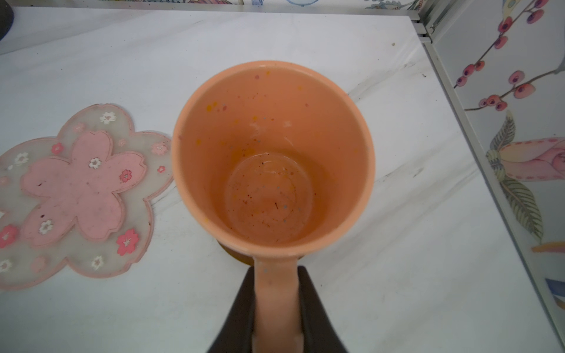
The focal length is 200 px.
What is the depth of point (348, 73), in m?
0.245
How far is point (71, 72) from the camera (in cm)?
21.6
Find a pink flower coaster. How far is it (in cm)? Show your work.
Pixel: (81, 181)
Edges: (86, 108), (86, 275)
Size in the image = 275 - 108 = 167 px
Actual size ≈ 14.8 cm
Depth = focal length * actual size / size in the image = 200 * 14.8 / 167 = 17.7 cm
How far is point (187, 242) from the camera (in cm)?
16.5
